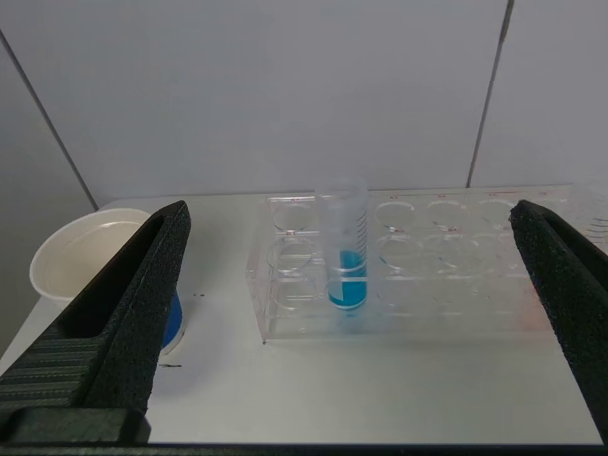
Q1. camera to the spot at pixel (466, 396) distance pls
Answer in inches.
A1. Approximately 10.7 in.

Q2. how far away is the spot at pixel (403, 275) from the blue tube located at (347, 265)
Answer in inches.
A2. Somewhere around 2.4 in.

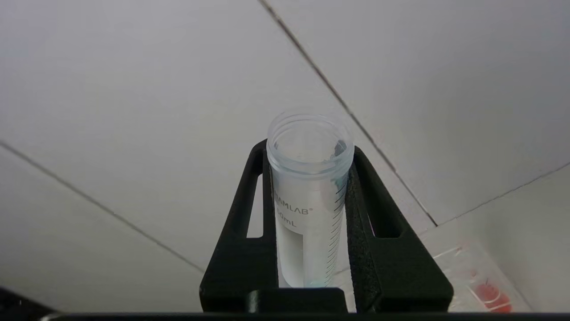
Q3. camera to the empty test tube located at (308, 195) distance pls
Answer in inches.
A3. Approximately 4.3 in.

Q4. how far away is the spot at pixel (297, 49) from the empty test tube located at (308, 195)
Answer in inches.
A4. Somewhere around 10.6 in.

